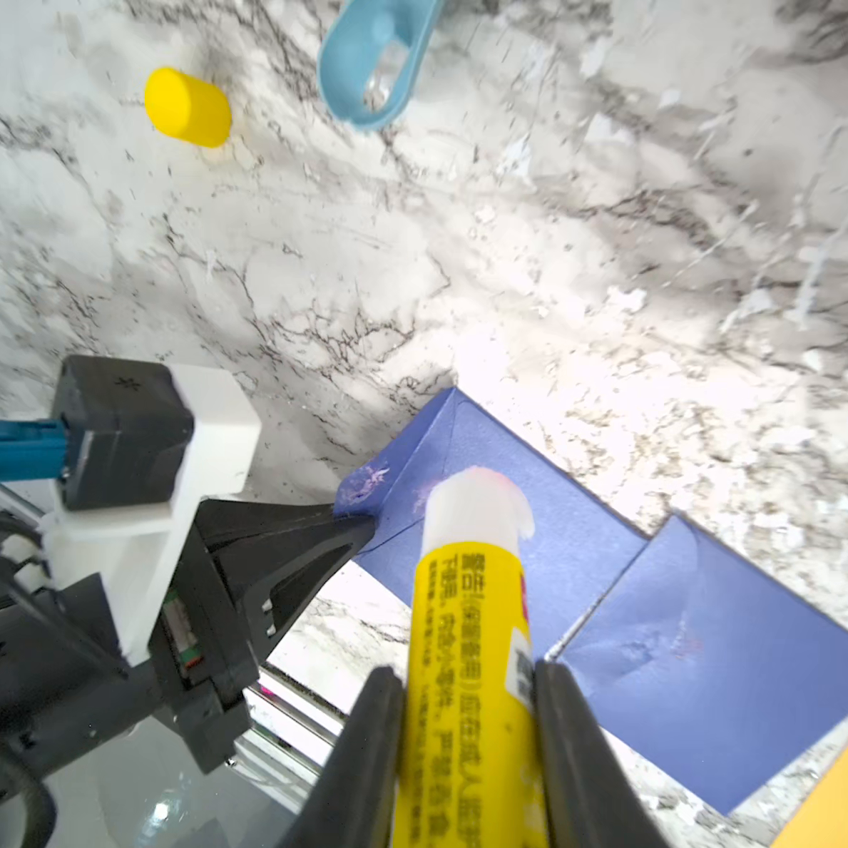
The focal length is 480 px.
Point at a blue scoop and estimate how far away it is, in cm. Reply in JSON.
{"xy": [355, 51], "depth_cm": 17.4}
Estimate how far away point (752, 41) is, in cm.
16.6
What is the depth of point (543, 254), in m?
0.203
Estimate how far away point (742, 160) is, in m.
0.175
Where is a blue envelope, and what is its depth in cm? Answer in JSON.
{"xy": [717, 672], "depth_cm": 22.2}
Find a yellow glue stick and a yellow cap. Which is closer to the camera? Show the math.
Yellow glue stick: at (469, 786), depth ≈ 6.1 cm
Yellow cap: at (189, 105), depth ≈ 20.8 cm
Comparison: 6.1 < 20.8
Closer: yellow glue stick
